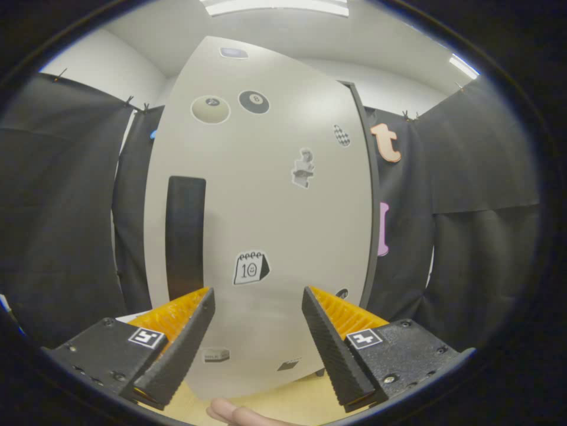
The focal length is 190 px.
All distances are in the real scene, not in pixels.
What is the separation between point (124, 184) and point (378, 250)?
1.40m

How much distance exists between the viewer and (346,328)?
8.5cm

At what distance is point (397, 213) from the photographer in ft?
2.96

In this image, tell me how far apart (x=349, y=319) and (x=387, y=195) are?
98.1 centimetres

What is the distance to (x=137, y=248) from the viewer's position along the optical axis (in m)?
0.71

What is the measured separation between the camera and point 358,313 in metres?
0.10

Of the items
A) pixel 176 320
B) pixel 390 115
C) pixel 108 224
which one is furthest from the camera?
pixel 390 115

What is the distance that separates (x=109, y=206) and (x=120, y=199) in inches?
3.06

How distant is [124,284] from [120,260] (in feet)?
0.52

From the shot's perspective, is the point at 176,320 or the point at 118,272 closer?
the point at 176,320

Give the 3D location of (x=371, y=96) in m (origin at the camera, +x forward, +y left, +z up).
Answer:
(1.042, -0.715, 0.995)

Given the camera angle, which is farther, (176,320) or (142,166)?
(142,166)

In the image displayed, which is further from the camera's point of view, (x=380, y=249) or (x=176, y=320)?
(x=380, y=249)

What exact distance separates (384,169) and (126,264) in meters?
1.50

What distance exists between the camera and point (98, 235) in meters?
0.59

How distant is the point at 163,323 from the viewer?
0.07m

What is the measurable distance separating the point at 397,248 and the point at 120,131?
1.73 metres

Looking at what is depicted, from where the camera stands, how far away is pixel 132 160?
29.91 inches

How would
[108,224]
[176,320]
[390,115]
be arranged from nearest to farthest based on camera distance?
[176,320] < [108,224] < [390,115]

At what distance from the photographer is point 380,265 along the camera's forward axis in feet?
2.92

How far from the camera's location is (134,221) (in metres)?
0.72

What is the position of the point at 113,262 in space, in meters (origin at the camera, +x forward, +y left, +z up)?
(0.660, 0.874, -0.306)

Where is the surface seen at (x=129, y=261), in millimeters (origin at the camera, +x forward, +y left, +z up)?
(697, 767, -285)
